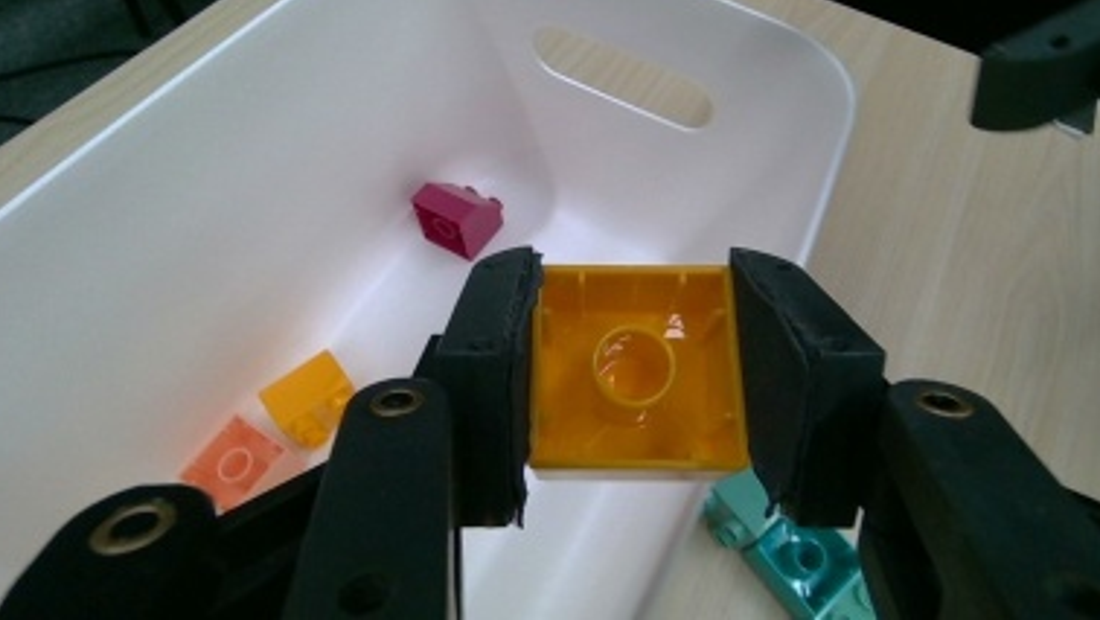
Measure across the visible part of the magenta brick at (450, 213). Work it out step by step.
Actual span ≈ 4.5 cm
Edge pixels: (413, 195), (494, 236)
Span in pixels = √((494 − 413)² + (236 − 195)²) = 91 px
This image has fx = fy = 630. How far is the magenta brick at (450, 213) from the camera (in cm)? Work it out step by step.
Distance = focal length × actual span / span in pixels = 630 × 4.5 / 91 = 31.2 cm
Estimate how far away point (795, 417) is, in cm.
7.5
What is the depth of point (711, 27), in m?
0.226
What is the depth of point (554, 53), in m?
0.421
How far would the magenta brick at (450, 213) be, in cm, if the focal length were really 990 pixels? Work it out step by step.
Distance = focal length × actual span / span in pixels = 990 × 4.5 / 91 = 49.0 cm
